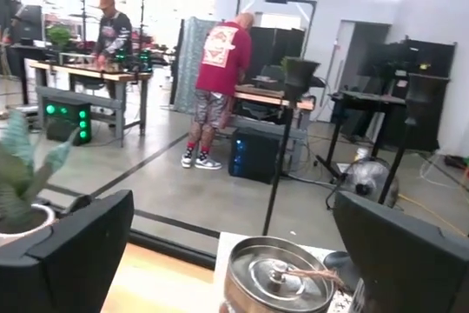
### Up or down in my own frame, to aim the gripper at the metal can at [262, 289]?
down

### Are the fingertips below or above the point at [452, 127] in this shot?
below

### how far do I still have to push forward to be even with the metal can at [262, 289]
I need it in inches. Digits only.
1.8

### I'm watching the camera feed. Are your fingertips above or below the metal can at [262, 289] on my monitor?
above

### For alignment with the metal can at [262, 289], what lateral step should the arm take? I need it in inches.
0.9 to the right

